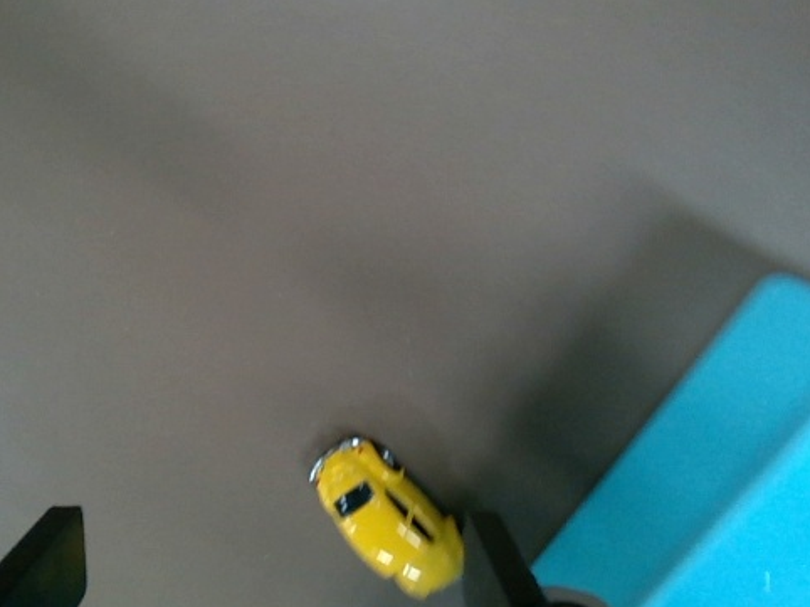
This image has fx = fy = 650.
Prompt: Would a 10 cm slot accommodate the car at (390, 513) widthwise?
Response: yes

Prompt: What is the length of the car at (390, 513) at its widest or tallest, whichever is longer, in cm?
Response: roughly 10.0 cm

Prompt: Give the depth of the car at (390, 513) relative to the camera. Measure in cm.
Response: roughly 35.4 cm

